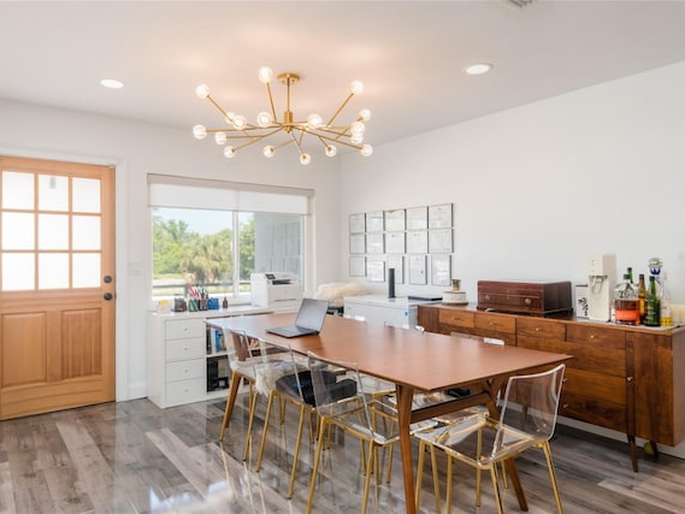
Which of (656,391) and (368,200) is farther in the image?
(368,200)

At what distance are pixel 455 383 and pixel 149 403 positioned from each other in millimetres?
3117

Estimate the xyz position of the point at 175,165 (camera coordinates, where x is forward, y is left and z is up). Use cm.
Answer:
(439, 156, 85)

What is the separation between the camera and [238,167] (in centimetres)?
478

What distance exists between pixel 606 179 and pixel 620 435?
5.69 feet

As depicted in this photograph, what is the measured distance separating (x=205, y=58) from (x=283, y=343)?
5.77 feet

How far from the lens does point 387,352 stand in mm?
2373

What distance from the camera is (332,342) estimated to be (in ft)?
8.69

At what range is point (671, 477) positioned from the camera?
2.70 metres

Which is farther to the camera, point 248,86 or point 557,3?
point 248,86

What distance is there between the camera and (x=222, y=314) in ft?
14.0

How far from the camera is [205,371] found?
4128mm

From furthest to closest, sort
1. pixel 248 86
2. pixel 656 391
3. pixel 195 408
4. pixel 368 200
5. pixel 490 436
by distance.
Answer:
pixel 368 200 > pixel 195 408 > pixel 248 86 > pixel 656 391 > pixel 490 436

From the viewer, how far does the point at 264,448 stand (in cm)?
308

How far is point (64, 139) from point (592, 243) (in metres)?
4.15

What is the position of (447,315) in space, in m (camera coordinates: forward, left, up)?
(3.73, -0.82, -0.46)

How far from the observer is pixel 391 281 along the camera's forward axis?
4695 millimetres

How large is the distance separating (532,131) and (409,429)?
8.76 feet

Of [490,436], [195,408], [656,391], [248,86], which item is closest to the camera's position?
[490,436]

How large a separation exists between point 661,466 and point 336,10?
3.16 m

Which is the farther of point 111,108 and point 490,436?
point 111,108

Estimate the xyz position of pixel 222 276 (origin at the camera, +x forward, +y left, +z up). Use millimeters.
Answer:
(4819, 1231, -197)

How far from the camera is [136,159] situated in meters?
4.18
